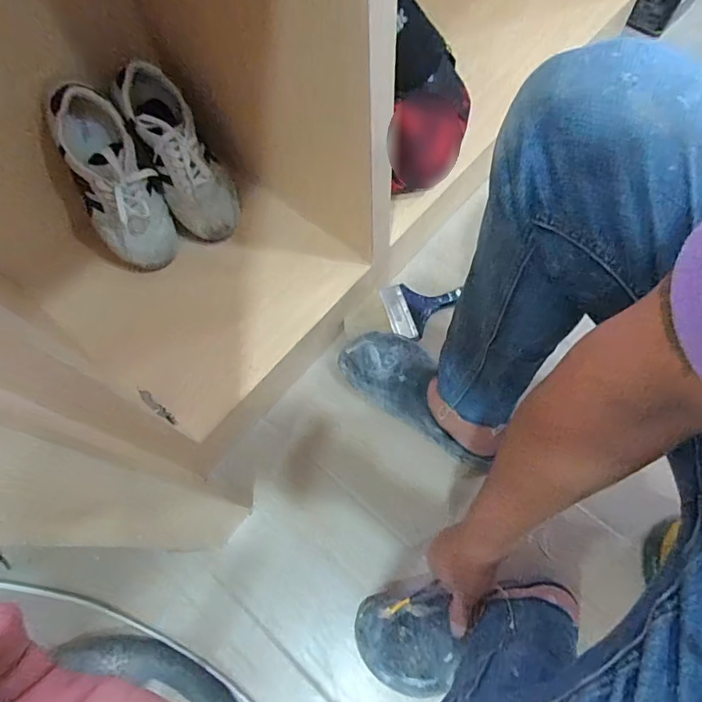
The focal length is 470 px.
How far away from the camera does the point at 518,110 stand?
350 millimetres

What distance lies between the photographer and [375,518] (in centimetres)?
67.6

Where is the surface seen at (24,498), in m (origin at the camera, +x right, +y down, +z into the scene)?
(-0.439, 0.199, 0.638)

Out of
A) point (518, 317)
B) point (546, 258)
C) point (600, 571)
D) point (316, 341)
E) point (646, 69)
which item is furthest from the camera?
point (316, 341)

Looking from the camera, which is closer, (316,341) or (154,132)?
(154,132)

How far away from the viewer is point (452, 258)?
835 mm

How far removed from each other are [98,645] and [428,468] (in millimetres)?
496

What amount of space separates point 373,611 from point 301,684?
13.6 centimetres

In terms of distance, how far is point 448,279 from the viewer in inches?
32.87

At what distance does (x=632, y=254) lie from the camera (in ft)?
1.08

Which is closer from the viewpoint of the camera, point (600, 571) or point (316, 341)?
point (600, 571)

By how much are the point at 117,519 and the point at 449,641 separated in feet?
1.55

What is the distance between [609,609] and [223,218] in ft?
2.48

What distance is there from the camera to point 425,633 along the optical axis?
0.57 metres

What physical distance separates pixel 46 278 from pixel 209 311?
254mm

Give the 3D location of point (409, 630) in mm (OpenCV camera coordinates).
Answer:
(71, 340, 577)

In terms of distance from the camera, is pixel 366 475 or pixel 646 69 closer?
pixel 646 69

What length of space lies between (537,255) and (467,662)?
394 mm

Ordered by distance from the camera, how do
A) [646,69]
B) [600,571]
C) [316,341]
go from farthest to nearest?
1. [316,341]
2. [600,571]
3. [646,69]

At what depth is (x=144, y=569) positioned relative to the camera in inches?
26.00

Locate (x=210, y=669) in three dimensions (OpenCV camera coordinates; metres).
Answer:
(-0.180, 0.409, 0.608)

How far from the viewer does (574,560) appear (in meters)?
0.62

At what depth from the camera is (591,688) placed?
26.2cm
